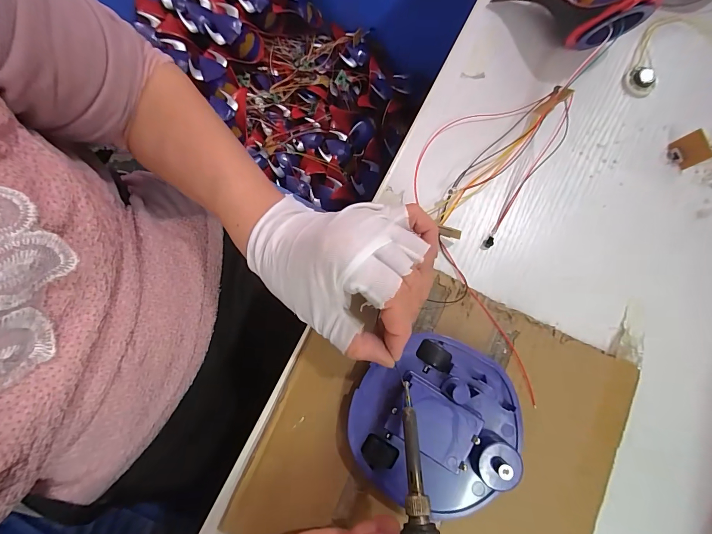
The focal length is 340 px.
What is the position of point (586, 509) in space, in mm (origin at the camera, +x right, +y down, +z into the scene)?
(157, 165, 232)

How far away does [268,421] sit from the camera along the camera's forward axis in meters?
0.236

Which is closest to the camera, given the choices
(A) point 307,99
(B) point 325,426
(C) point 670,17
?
(B) point 325,426

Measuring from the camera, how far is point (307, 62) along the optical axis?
603 millimetres

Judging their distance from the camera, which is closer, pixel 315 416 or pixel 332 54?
pixel 315 416

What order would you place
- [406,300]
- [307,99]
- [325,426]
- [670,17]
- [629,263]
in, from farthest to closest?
[307,99]
[670,17]
[629,263]
[325,426]
[406,300]

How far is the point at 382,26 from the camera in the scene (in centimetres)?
59.6

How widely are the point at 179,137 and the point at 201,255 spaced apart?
108 millimetres

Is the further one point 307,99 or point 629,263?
point 307,99

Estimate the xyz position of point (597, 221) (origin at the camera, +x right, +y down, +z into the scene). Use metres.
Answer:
(0.194, -0.037, 0.272)

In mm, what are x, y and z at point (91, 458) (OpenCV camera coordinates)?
(-221, 160, 284)

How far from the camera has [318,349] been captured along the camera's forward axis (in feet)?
0.794

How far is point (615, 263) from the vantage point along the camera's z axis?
0.876 feet

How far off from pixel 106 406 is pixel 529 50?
46.5 centimetres

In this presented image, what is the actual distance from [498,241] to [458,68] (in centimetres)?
15.6

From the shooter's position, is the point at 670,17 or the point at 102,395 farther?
the point at 670,17

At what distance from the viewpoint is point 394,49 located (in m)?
0.614

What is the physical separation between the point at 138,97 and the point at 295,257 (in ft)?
0.601

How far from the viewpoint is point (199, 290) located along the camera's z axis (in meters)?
0.309

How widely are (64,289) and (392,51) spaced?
0.633 meters

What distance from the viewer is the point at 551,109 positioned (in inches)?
10.40

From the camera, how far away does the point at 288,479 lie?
9.03 inches

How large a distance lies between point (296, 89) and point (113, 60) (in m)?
0.406
